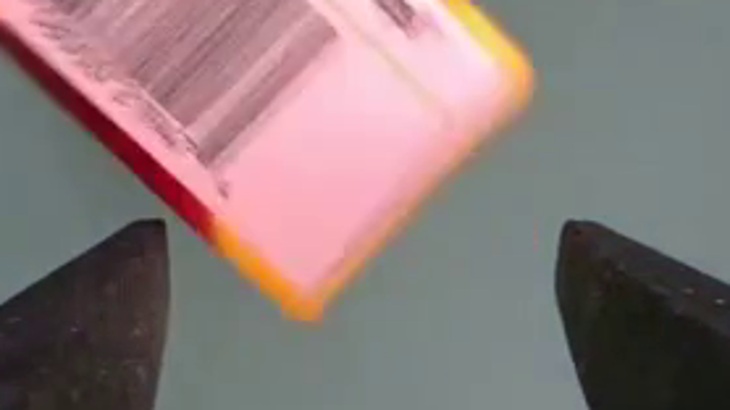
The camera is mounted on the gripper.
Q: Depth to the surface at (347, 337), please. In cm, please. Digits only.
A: 24.9
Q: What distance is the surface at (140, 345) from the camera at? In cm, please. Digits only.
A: 9.2
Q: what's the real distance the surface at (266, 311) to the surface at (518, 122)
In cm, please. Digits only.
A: 8.8
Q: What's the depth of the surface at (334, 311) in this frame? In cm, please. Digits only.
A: 24.7
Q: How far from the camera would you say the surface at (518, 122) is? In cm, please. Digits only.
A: 23.7
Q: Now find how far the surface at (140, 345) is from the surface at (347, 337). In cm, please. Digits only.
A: 16.0
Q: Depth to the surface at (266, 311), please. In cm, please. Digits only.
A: 24.4
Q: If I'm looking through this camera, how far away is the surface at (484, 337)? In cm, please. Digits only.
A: 25.5
